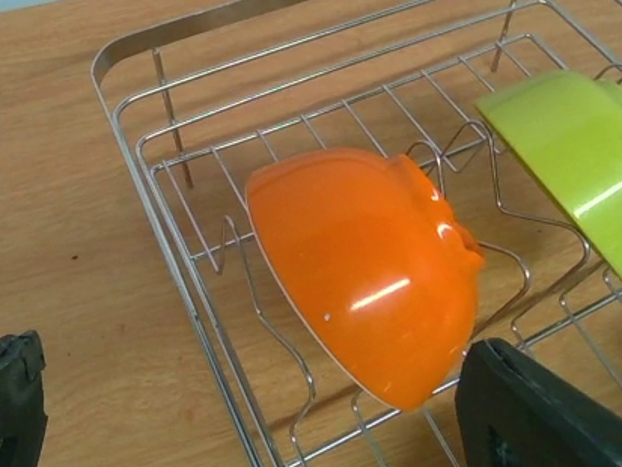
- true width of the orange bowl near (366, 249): 10 cm
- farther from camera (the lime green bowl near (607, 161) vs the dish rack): the dish rack
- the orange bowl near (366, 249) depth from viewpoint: 21 cm
